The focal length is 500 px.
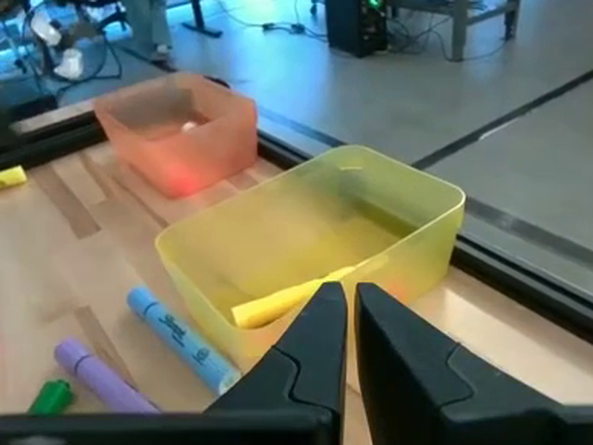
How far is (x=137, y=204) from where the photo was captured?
50.6 cm

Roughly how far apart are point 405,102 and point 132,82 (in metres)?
1.874

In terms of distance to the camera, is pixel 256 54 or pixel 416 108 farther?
pixel 256 54

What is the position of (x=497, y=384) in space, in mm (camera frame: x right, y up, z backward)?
(26, -21, -63)

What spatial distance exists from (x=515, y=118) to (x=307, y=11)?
97.81 inches

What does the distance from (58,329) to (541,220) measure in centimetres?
171.1

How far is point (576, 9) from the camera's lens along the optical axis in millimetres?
3696

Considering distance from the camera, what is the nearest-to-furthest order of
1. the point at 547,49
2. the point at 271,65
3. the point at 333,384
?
the point at 333,384 → the point at 547,49 → the point at 271,65

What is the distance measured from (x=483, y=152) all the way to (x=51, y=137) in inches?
74.67

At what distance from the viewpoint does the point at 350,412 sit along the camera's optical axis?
28.4cm

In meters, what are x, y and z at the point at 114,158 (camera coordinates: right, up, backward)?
(-0.217, 0.076, -0.602)

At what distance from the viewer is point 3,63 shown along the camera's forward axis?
3.413 m

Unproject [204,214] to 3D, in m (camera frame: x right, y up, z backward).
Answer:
(-0.064, 0.006, -0.354)

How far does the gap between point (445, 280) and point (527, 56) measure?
3183 mm

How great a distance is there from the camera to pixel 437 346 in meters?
0.075

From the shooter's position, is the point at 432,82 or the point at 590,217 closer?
the point at 590,217

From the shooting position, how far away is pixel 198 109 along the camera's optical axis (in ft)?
2.088

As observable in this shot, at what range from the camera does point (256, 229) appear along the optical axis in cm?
38.7

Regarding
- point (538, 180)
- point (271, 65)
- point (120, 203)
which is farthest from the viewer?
point (271, 65)

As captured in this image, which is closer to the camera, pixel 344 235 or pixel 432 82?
pixel 344 235

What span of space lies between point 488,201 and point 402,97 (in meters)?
1.095

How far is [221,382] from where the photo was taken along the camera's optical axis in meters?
0.297

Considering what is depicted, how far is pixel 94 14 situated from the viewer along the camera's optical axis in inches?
146.25
